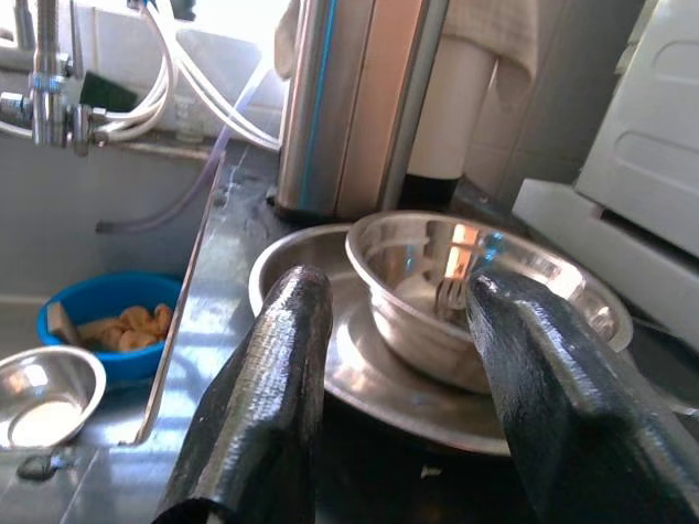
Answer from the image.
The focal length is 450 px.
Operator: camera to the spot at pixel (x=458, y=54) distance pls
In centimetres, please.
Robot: Looks like 42.8 cm.
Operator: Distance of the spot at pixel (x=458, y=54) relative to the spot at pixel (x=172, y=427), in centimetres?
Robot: 41.1 cm
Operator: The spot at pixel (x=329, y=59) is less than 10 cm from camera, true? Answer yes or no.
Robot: No.
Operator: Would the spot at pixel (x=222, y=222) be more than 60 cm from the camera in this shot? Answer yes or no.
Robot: No.
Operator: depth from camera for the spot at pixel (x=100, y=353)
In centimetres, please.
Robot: Its depth is about 45.6 cm.
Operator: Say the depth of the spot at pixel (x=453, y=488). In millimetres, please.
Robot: Close to 171 mm.
